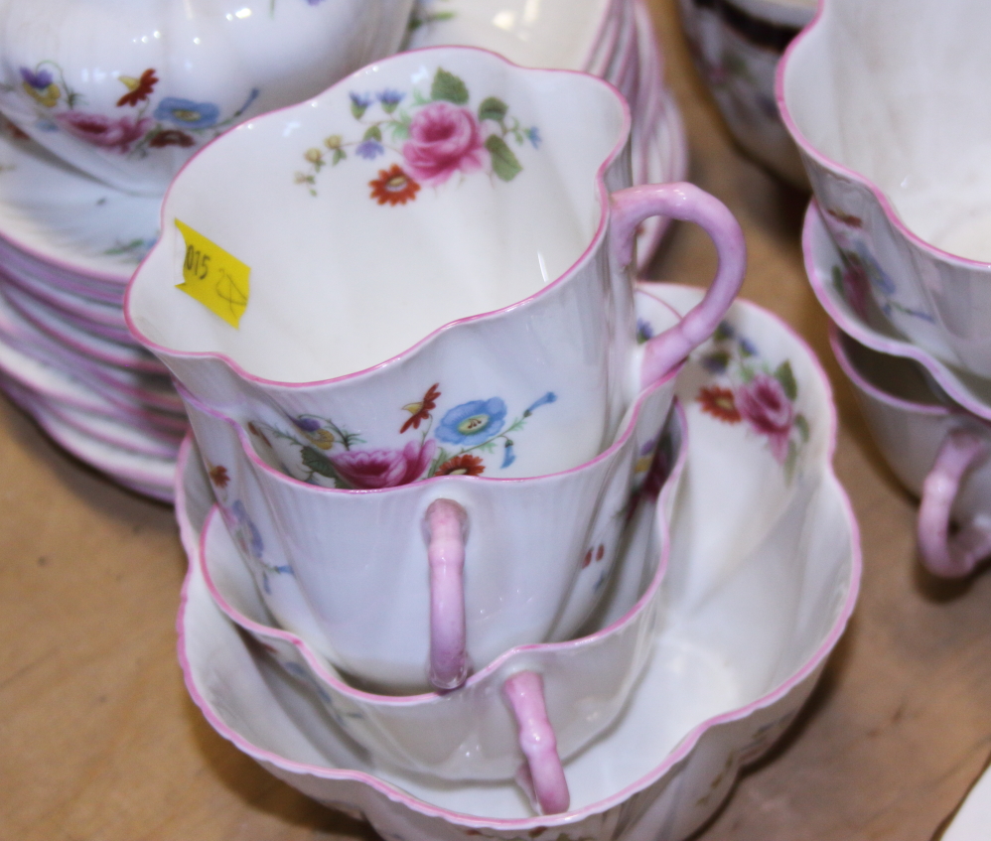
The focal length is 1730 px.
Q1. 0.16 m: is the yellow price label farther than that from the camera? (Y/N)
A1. Y

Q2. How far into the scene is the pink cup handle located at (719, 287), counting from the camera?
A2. 0.280 m

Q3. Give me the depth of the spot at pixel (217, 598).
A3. 0.288 m

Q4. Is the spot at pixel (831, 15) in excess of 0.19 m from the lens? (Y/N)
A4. Y

